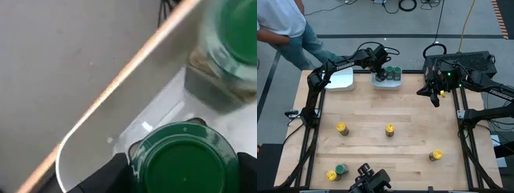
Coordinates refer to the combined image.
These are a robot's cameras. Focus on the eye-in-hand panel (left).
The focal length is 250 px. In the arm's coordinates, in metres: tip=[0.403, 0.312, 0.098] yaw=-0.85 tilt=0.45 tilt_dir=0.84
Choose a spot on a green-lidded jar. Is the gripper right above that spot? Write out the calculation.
Green-lidded jar: pixel (181, 179)
Where the gripper would land: (181, 168)
Error right in the picture ≈ -0.001 m
Error up in the picture ≈ -0.002 m
Picture right, in the arm's axes = (cos(yaw), sin(yaw)) = (cos(-0.85), sin(-0.85)) = (0.660, -0.751)
Picture up, in the arm's axes = (-sin(yaw), cos(yaw)) = (0.751, 0.660)
Move = error right × picture right + error up × picture up = -0.001 × (0.660, -0.751) + (-0.002) × (0.751, 0.660) = (-0.002, -0.001) m
New position = tip + move = (0.403, 0.312) + (-0.002, -0.001) = (0.401, 0.311) m
Distance to move = √((-0.002)² + (-0.001)²) = 0.002 m
Lined up (within 0.02 m)? 0.002 < 0.02, so yes
